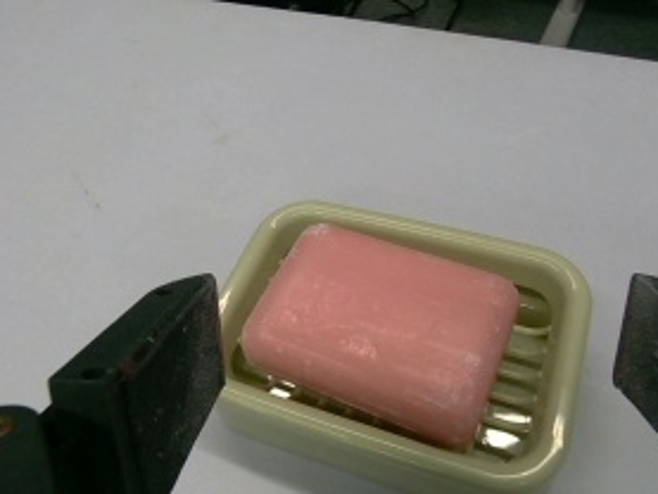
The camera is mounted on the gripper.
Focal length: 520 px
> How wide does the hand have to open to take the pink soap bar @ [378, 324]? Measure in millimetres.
52 mm wide.
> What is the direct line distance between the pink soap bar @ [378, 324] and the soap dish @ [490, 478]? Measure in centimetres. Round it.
Around 5 cm, point to point.
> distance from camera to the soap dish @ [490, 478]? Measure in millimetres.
That's 141 mm.
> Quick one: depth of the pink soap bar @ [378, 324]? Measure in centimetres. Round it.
Roughly 15 cm.
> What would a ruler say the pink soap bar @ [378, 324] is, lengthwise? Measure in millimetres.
Best guess, 75 mm.
